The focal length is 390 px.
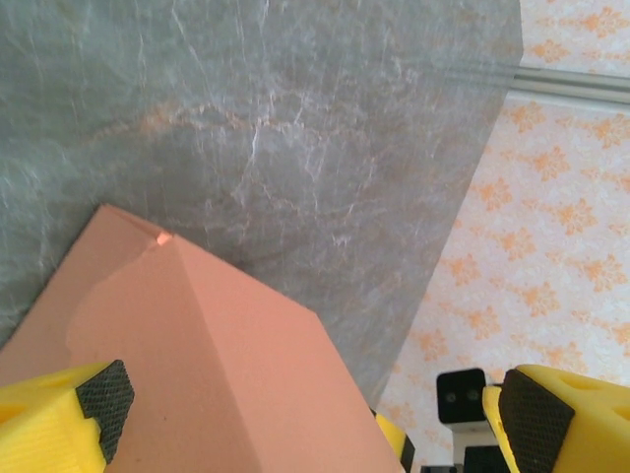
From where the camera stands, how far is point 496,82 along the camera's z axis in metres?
0.55

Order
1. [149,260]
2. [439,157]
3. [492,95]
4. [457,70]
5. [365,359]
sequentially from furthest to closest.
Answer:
[492,95] → [365,359] → [439,157] → [457,70] → [149,260]

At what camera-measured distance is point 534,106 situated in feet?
2.16

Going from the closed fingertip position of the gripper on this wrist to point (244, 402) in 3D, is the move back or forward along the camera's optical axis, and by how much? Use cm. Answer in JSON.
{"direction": "forward", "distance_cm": 2.0}

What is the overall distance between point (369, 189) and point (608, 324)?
45.8 cm

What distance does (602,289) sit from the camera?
562mm

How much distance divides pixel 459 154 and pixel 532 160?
209 mm

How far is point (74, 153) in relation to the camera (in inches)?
5.70

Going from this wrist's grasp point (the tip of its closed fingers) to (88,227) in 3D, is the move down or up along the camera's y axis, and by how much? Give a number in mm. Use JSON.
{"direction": "up", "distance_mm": 39}

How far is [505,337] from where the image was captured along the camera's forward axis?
612 mm

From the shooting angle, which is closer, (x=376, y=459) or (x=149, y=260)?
(x=149, y=260)

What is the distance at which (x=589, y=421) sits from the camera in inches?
2.54

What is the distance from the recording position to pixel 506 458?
0.20 metres

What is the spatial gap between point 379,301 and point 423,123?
214 mm

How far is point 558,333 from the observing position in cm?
57.8

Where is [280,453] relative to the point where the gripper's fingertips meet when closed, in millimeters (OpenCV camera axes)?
(-10, 29, 19)

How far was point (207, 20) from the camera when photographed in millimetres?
168

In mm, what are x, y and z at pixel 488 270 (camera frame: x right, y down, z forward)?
(299, 55, 645)

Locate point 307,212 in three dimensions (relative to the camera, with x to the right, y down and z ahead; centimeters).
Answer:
(-0.2, -1.8, 28.3)

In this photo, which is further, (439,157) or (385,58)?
(439,157)

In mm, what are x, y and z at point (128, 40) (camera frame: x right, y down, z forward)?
(-69, -75, 146)

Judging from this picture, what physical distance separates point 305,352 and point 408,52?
0.847 ft

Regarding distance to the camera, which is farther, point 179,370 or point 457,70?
point 457,70

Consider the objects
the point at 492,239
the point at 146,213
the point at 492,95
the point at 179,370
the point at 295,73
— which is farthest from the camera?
the point at 492,239

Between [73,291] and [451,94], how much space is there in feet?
1.37

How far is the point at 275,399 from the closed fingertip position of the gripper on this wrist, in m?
0.04

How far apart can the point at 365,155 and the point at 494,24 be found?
29.1 cm
